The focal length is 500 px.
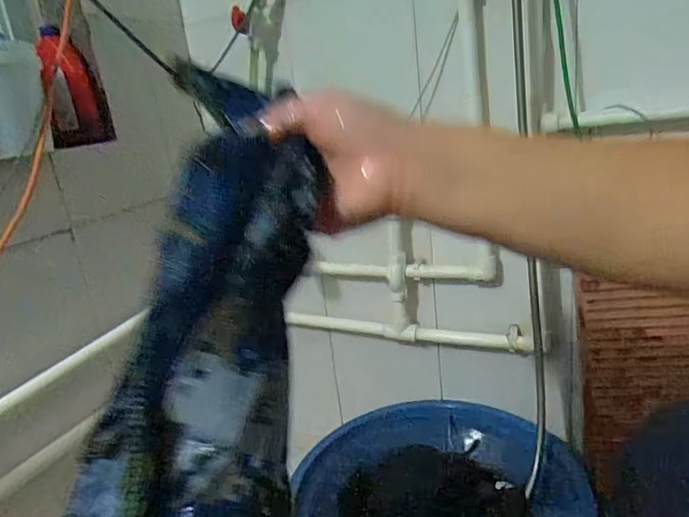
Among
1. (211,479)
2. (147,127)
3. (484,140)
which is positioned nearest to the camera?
(211,479)

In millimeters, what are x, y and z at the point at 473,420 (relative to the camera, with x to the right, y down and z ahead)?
(259, 324, 1007)

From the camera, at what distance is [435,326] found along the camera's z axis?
99.8 cm

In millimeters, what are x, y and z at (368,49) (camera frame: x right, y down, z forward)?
(49, -437, 1053)

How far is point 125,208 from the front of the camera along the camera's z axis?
34.62 inches

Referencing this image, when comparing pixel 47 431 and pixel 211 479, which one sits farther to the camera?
pixel 47 431

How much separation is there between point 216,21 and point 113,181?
0.411 m

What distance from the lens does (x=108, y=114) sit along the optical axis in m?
0.899

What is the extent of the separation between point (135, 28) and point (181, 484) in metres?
1.062

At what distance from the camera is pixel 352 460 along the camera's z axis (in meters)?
0.905

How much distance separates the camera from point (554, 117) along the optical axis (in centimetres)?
79.1

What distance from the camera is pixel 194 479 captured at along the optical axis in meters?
0.231

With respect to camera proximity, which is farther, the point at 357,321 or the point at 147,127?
the point at 357,321

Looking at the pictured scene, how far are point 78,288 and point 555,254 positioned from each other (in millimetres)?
833

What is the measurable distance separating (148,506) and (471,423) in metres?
0.878

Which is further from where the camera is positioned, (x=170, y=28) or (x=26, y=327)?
(x=170, y=28)

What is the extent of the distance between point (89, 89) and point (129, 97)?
0.214ft

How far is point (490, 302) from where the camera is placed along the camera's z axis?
950 mm

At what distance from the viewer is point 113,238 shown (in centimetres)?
88.2

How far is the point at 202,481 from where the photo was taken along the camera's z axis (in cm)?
23.2

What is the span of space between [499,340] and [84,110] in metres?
0.846

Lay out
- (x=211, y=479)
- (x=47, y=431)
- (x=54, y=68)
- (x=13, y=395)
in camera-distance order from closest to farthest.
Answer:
1. (x=211, y=479)
2. (x=13, y=395)
3. (x=47, y=431)
4. (x=54, y=68)

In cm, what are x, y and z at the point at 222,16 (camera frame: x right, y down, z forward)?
(-24.6, -48.7, 101.0)
